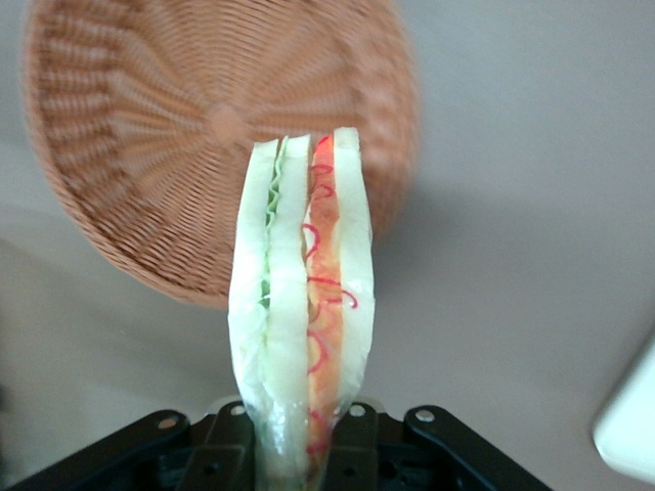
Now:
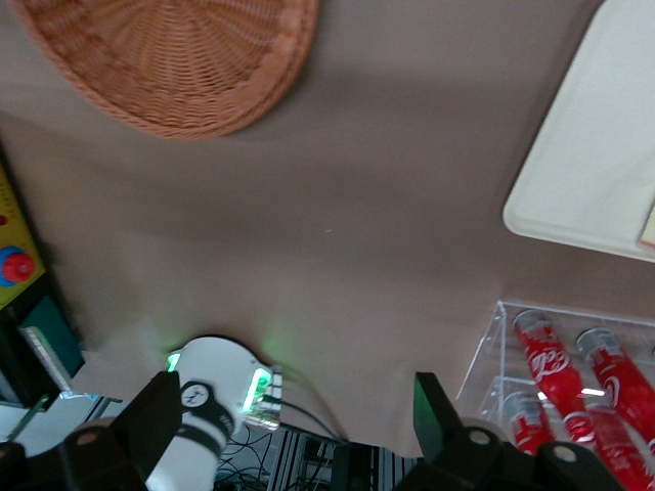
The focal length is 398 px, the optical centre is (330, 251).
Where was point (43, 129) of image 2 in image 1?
[31, 256]
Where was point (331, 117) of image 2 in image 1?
[389, 295]
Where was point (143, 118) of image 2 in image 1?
[157, 273]
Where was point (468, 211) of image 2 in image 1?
[546, 426]
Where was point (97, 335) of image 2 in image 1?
out of view
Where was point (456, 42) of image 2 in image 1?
[558, 236]
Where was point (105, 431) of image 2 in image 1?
on the gripper
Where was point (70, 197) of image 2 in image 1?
[42, 336]
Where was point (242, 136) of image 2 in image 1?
hidden
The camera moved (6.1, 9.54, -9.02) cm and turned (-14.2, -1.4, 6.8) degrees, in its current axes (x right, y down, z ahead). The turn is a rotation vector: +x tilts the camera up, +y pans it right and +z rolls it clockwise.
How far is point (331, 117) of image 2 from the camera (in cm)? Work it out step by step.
In image 1: (389, 295)
Lens distortion: small
With the camera's turn undone = (389, 295) rotated by (14.2, 1.4, -6.8) degrees = (398, 188)
Shift in y = 188 - 117 = 71 px
Pixels from centre = 188 - 251 = -63 px
Depth = (focal length * move down - pixels from centre * move ahead) / shift = (398 * 9.54 - (-63) * (-9.02)) / 71 = (3796.92 - 568.26) / 71 = 3228.66 / 71 = 45.5 cm
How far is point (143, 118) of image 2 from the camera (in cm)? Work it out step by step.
In image 1: (157, 273)
Lens distortion: small
With the camera's turn undone = (157, 273) rotated by (14.2, 1.4, -6.8) degrees = (165, 194)
Shift in y = 194 - 118 = 76 px
Pixels from centre = 194 - 251 = -57 px
Depth = (focal length * move down - pixels from centre * move ahead) / shift = (398 * 9.54 - (-57) * (-9.02)) / 76 = (3796.92 - 514.14) / 76 = 3282.78 / 76 = 43.2 cm
